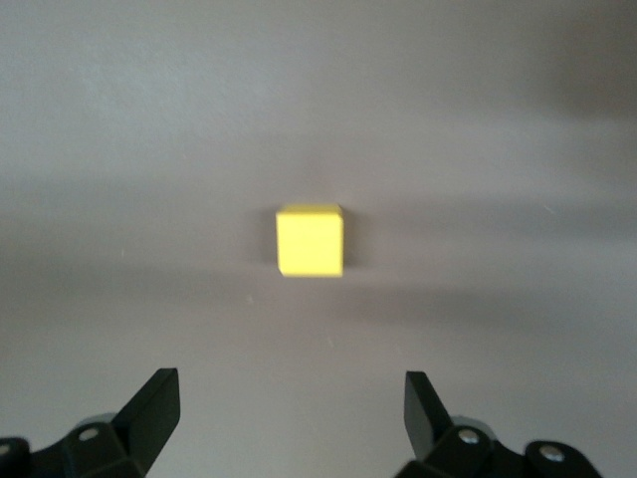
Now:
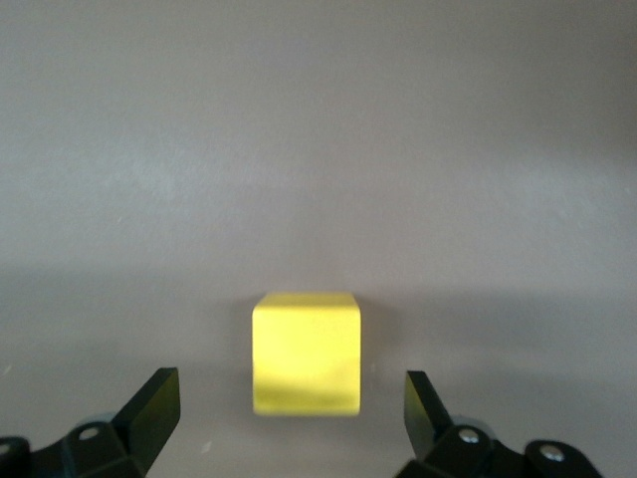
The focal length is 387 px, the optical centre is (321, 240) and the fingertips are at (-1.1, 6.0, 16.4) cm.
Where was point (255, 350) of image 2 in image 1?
[279, 240]
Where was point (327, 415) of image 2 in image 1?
[323, 277]
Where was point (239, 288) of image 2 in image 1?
[263, 201]
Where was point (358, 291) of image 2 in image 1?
[345, 202]
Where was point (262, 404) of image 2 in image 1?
[286, 270]
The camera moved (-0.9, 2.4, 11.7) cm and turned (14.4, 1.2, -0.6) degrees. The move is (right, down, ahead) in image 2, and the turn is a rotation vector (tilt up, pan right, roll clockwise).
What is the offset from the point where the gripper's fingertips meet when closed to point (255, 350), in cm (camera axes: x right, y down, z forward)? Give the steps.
In image 1: (279, 240)
Lens distortion: small
Corrected for the turn = (279, 240) rotated by (-14.4, -1.2, 0.6) degrees = (269, 339)
Parallax in x = 269 - 255 = 14 px
Pixels from centre = 269 - 321 = -52 px
Depth = (focal length × move right - pixels from centre × move ahead) / parallax = (387 × (-0.9) - (-52) × 11.7) / 14 = (-348.3 - (-608.4)) / 14 = 260.1 / 14 = 18.6 cm
Right of the camera = (x - centre x) × depth / focal length = (255 - 321) × 18.6 / 387 = -3.2 cm
Down from the camera = (y - centre y) × depth / focal length = (350 - 240) × 18.6 / 387 = 5.3 cm
From the fingertips = (right, down, depth) - fingertips = (-3.2, 5.3, 18.6) - (-1.1, 6.0, 16.4) = (-2.1, -0.7, 2.2) cm
Between the fingers? no
